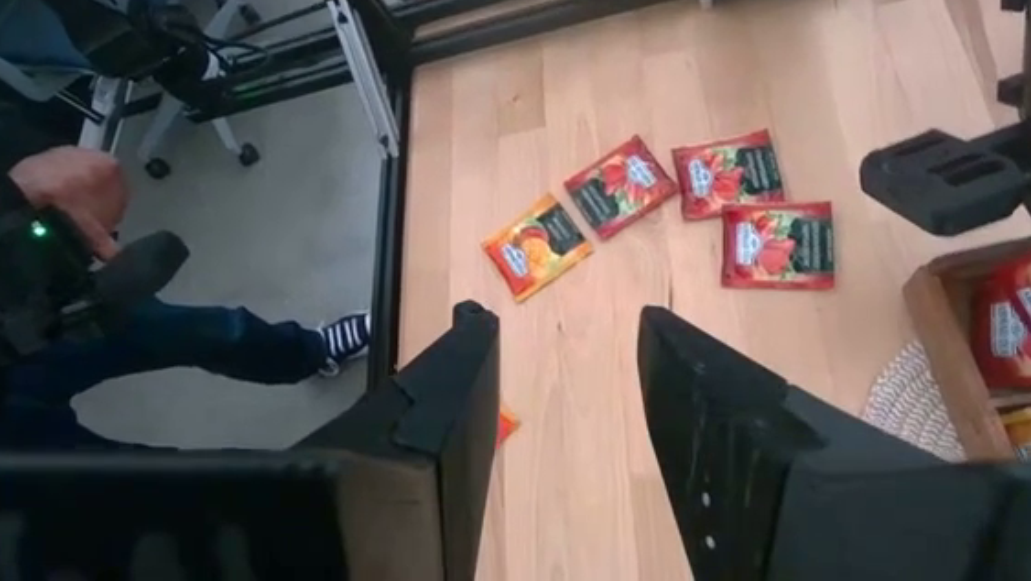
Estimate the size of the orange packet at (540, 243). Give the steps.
True size ≈ 7.4 cm
Edge pixels: (500, 273), (571, 221)
Size in the image = √((571 - 500)² + (273 - 221)²) = 88 px
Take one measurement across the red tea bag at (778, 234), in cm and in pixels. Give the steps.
True size ≈ 6.5 cm
Edge pixels: (778, 204), (778, 288)
Size in the image = 288 - 204 = 84 px
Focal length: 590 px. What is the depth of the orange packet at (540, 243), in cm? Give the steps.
Depth = focal length · true size / size in the image = 590 · 7.4 / 88 = 49.6 cm
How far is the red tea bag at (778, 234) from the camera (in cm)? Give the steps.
Depth = focal length · true size / size in the image = 590 · 6.5 / 84 = 45.7 cm
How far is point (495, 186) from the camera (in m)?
0.55
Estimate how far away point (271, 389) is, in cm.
152.6
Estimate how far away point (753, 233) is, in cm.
44.7
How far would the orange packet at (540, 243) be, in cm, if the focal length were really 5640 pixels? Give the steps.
Depth = focal length · true size / size in the image = 5640 · 7.4 / 88 = 474.3 cm
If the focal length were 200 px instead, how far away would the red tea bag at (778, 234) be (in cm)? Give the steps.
Depth = focal length · true size / size in the image = 200 · 6.5 / 84 = 15.5 cm
